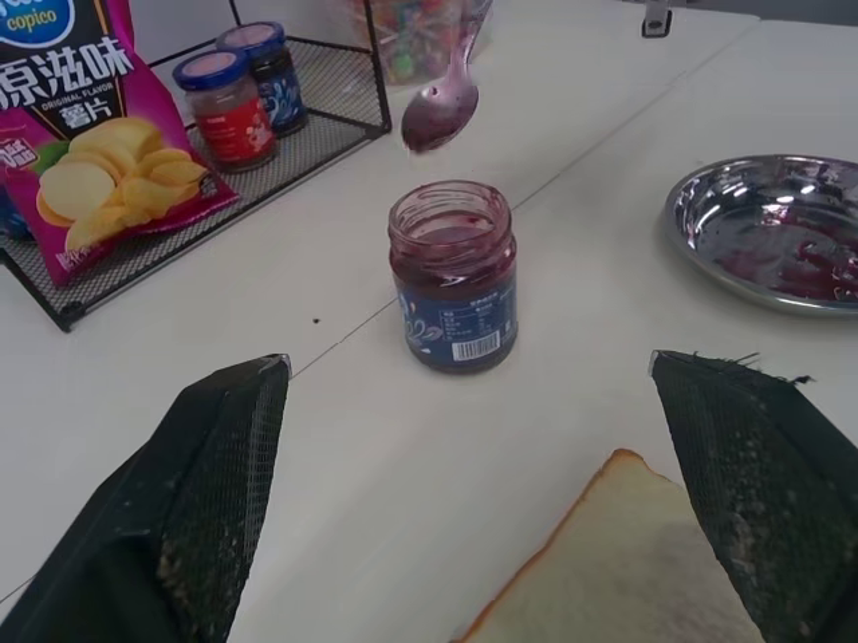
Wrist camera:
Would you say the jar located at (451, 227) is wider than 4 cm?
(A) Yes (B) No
(A)
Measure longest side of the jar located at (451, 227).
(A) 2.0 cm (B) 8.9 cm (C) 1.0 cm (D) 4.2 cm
(B)
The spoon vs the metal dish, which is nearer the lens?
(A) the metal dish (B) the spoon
(B)
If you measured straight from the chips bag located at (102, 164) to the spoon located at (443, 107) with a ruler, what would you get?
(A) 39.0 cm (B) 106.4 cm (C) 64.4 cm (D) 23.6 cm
(D)
